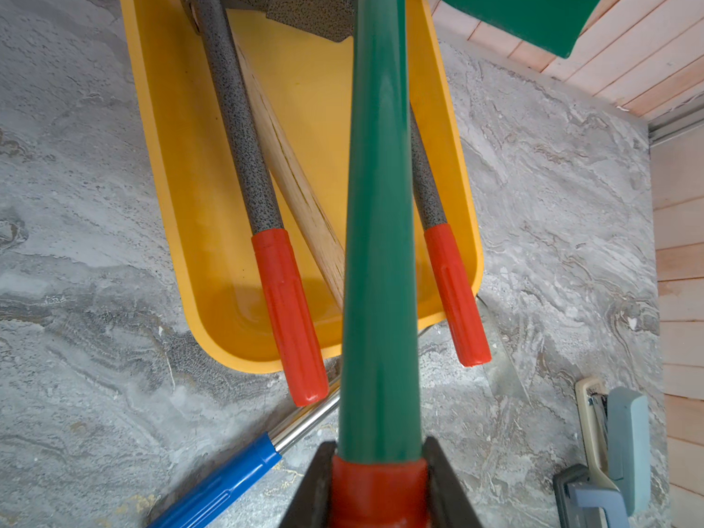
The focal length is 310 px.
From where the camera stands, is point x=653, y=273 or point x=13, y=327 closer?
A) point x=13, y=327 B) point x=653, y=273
A)
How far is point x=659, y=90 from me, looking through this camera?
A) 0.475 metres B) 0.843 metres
A)
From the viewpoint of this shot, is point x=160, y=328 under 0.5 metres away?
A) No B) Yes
B)
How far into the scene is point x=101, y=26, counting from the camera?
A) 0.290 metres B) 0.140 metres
A)
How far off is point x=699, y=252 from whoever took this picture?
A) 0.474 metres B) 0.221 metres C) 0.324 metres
A)
